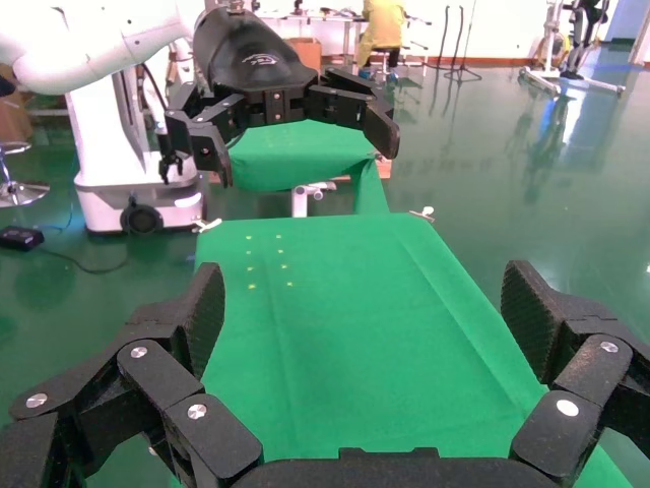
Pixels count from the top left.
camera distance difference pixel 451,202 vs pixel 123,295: 2.3 feet
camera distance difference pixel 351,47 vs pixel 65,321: 9.6 feet
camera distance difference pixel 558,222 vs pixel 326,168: 2.2 feet
